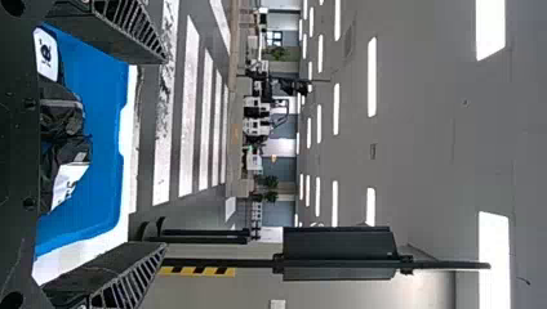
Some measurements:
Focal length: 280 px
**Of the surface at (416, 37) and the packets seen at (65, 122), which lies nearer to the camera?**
The packets seen at (65, 122) is closer to the camera.

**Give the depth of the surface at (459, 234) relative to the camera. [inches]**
91.2 in from the camera.

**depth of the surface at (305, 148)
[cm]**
Around 1037.7 cm.

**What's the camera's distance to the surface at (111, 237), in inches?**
It's about 21.8 in away.

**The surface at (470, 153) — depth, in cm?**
Looks like 222.6 cm.

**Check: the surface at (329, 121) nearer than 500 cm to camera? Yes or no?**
No.

